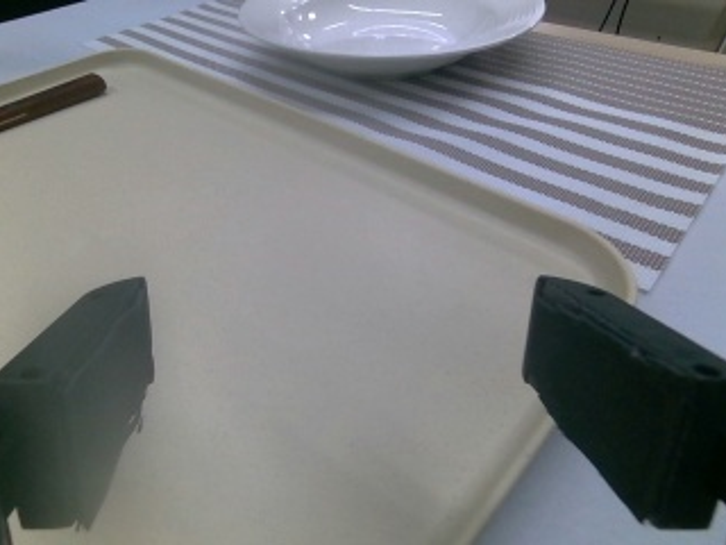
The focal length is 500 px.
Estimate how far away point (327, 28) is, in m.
0.394
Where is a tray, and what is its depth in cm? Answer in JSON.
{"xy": [345, 423], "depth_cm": 14.8}
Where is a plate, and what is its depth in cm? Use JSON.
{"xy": [377, 39], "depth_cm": 37.2}
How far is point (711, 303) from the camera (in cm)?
17.7
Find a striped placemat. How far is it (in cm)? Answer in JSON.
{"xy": [597, 130], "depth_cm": 27.1}
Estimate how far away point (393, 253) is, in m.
0.202
